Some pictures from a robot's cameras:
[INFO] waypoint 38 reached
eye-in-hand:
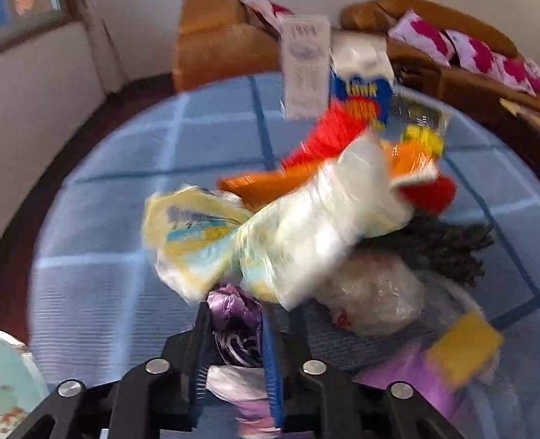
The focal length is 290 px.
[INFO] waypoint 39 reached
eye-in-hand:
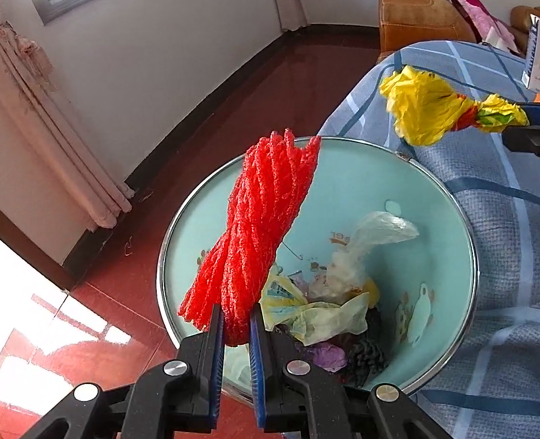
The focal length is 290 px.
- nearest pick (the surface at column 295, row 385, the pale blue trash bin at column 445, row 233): The surface at column 295, row 385
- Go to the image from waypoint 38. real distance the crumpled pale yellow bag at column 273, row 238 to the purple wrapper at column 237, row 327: 41 millimetres
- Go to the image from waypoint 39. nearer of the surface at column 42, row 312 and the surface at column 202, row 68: The surface at column 42, row 312
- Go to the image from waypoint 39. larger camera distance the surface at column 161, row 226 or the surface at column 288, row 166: The surface at column 161, row 226
